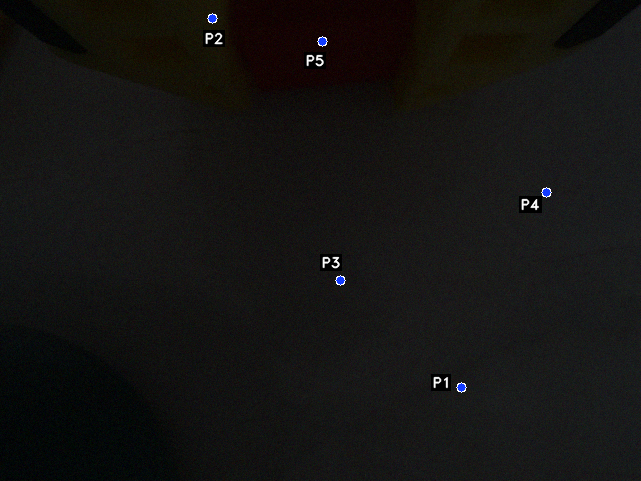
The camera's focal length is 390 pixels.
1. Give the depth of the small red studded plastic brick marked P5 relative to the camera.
~0.075 m
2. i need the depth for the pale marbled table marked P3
~0.086 m
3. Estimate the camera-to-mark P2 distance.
~0.064 m
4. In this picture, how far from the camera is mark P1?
~0.082 m
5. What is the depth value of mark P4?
~0.090 m
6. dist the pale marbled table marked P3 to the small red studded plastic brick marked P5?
~0.048 m
